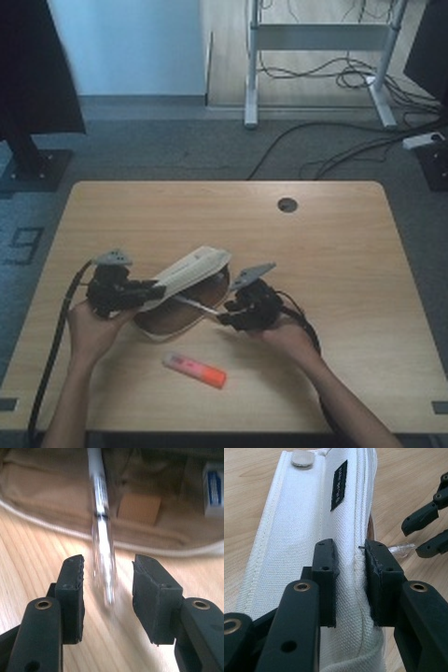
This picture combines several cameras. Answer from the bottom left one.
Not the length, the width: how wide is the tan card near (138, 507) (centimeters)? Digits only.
2.6
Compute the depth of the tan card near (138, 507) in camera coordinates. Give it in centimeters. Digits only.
14.3
